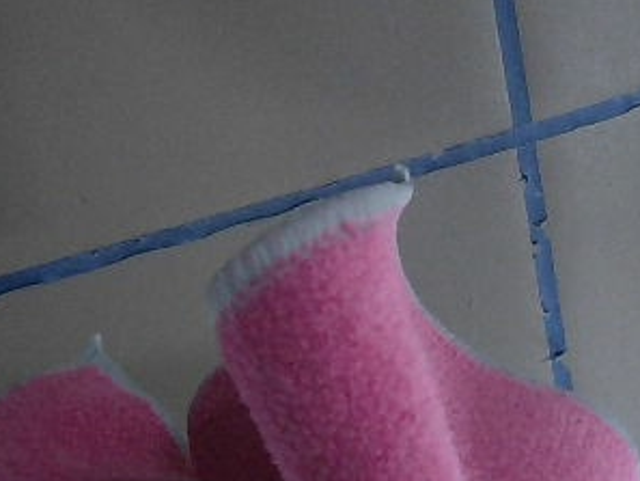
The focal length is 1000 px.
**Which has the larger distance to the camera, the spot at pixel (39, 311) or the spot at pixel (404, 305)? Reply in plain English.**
The spot at pixel (39, 311), by depth.

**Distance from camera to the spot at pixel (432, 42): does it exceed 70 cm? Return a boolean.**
False

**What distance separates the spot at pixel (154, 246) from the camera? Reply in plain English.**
Looks like 45.6 cm.

